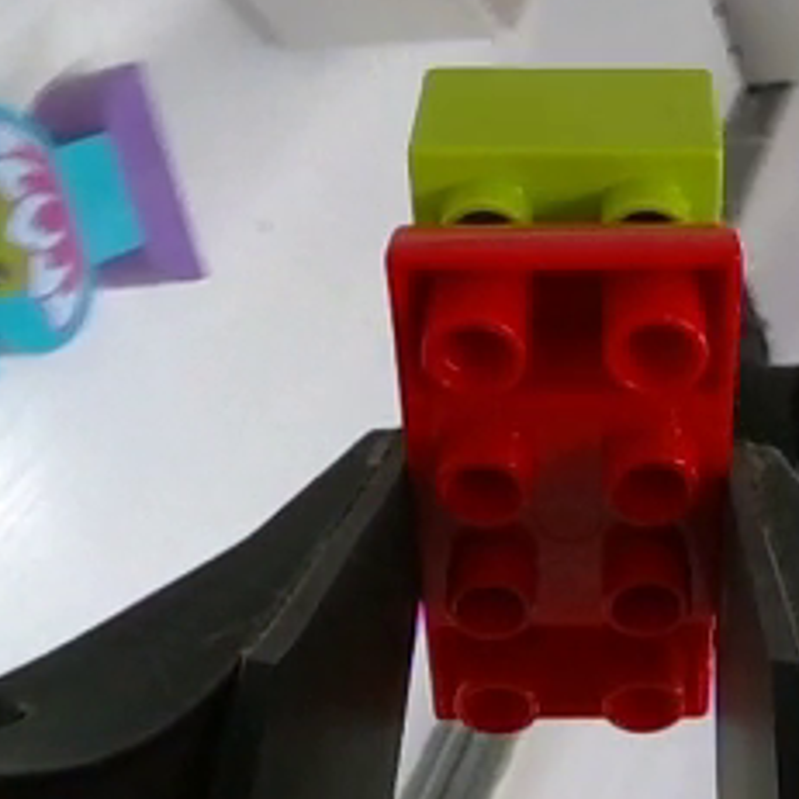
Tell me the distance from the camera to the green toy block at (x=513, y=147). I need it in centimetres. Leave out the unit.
13.4
